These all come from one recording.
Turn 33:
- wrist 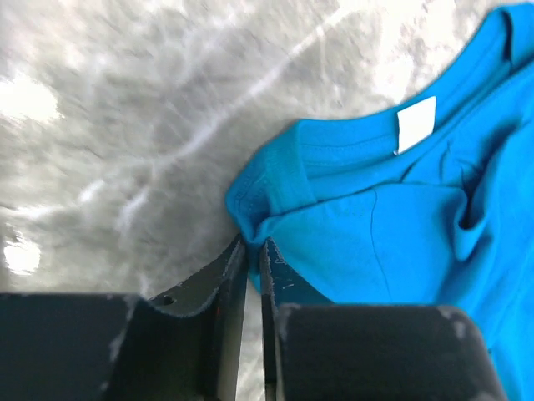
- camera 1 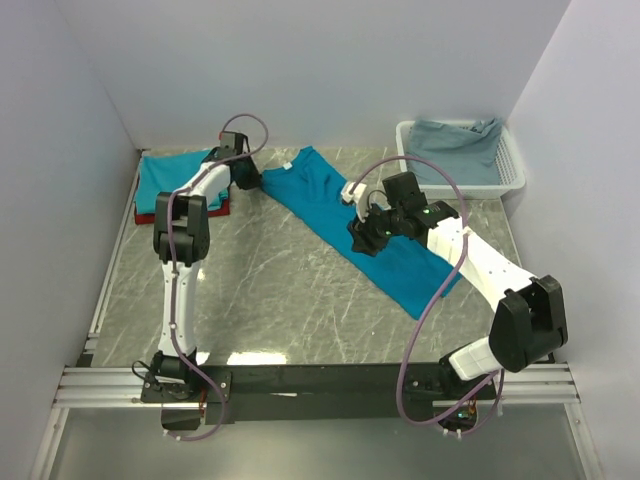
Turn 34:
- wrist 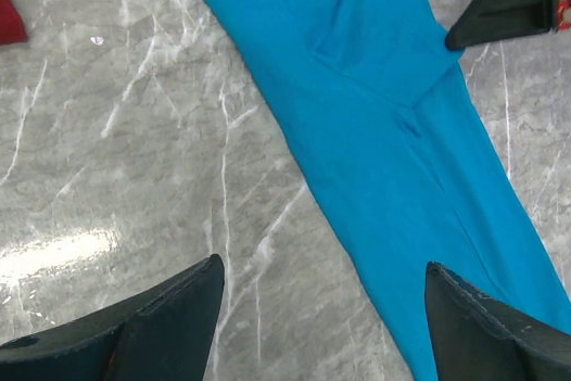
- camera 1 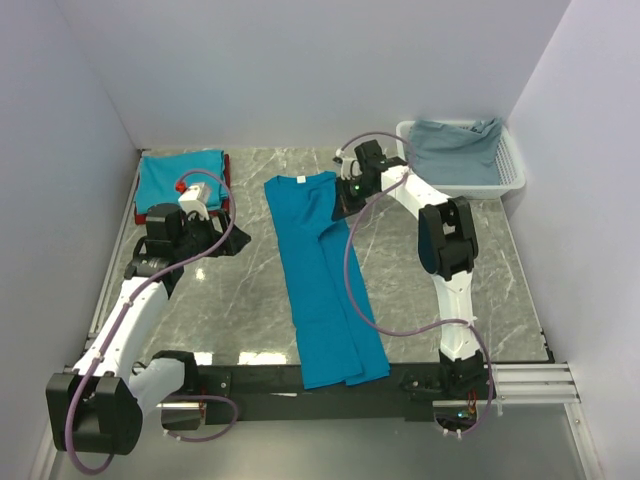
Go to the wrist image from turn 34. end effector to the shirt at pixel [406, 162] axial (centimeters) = 20.0
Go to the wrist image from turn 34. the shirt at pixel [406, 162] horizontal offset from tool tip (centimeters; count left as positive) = -6.3
